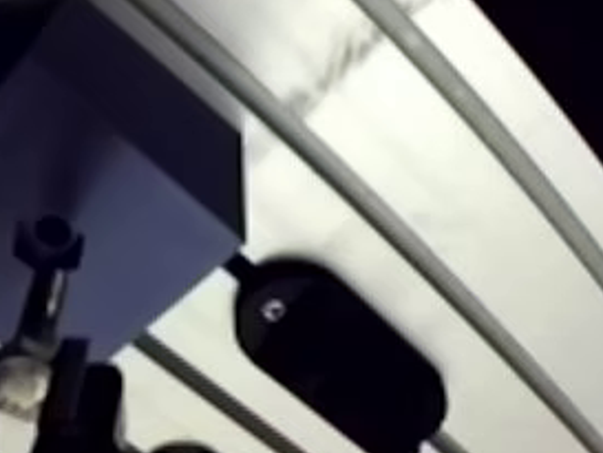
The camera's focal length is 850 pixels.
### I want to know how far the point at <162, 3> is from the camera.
Approximately 26.2 centimeters.

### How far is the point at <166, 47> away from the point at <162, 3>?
Straight line: 1.5 centimeters.

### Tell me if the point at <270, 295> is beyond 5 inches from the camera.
yes

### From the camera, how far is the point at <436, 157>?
Looks like 29.0 centimeters.

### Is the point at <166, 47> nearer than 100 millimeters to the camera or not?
no

